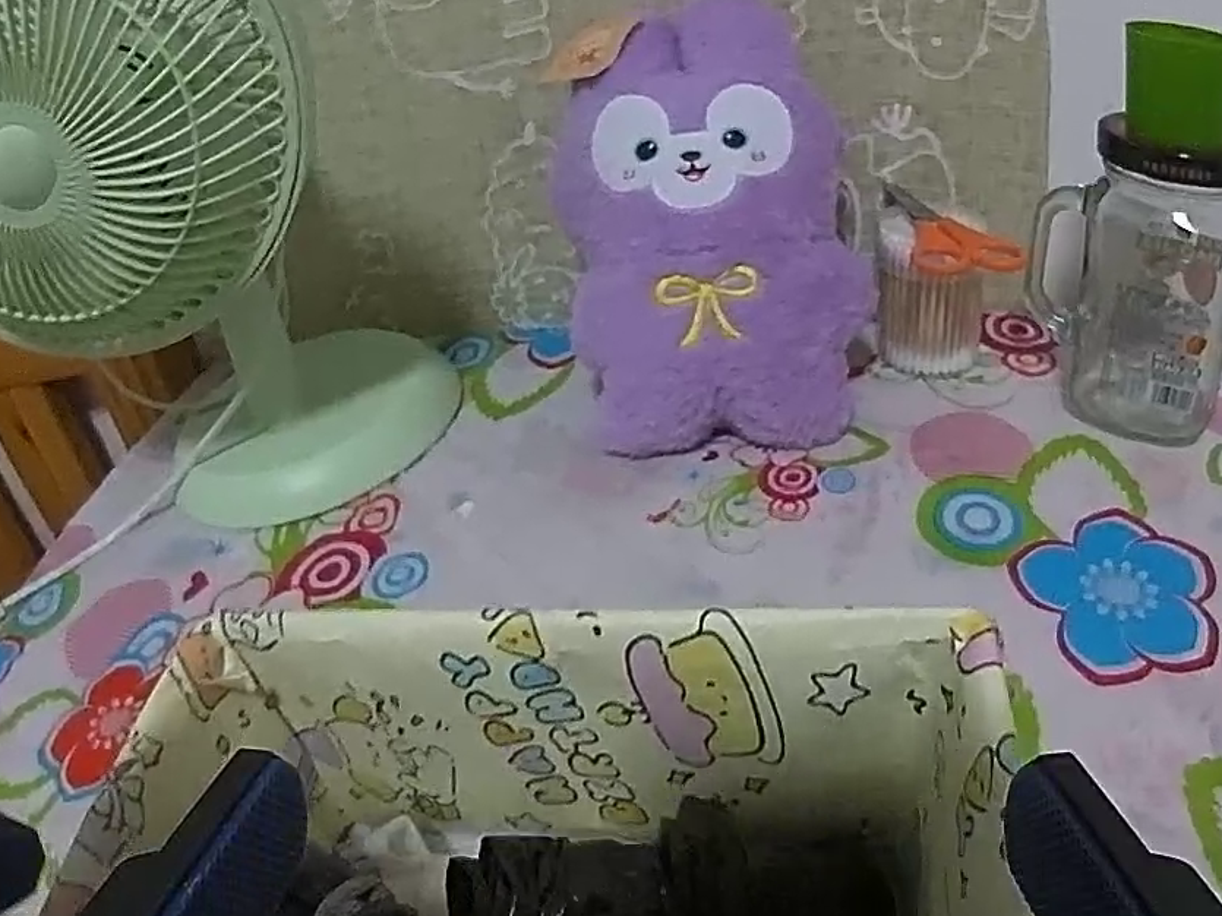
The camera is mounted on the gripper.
1. Turn the picture upside down. Is the purple plush toy now to the left or right of the green fan?
A: left B: right
A: left
2. Imagine wiping the image blank with a sideways stroke beginning at the right border. Does the green fan vanish ahead of the centre point?
A: no B: yes
A: no
3. Would the camera flash's light be stronger by the time it reached the green fan than at the purple plush toy?
A: no B: yes
B: yes
4. A rope from the camera is just long enough to reach the purple plush toy. Would it reach the green fan too?
A: no B: yes
B: yes
